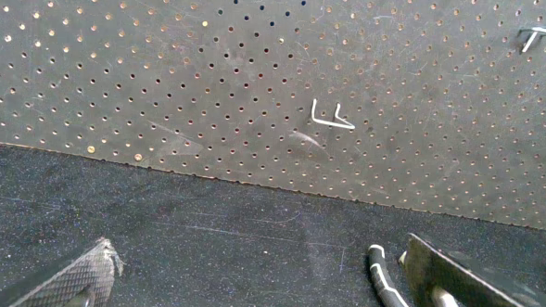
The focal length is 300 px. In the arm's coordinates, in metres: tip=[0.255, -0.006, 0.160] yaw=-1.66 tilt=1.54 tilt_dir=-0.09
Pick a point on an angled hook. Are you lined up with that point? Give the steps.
Angled hook: pixel (334, 124)
Where the gripper would land, going straight down: below the image
Error right in the image ≈ 0.094 m
Error up in the image ≈ 0.256 m
Image right, in the arm's axes = (cos(yaw), sin(yaw)) = (cos(-1.66), sin(-1.66)) = (-0.089, -0.996)
Image up, in the arm's axes = (-sin(yaw), cos(yaw)) = (0.996, -0.089)
Move = error right · image right + error up · image up = 0.094 · (-0.089, -0.996) + 0.256 · (0.996, -0.089) = (0.247, -0.116) m
Goal = tip + move = (0.255, -0.006) + (0.247, -0.116) = (0.502, -0.122) m
Length of the move = √(0.247² + (-0.116)²) = 0.273 m
Lined up (within 0.02 m)? 0.273 ≥ 0.02, so no
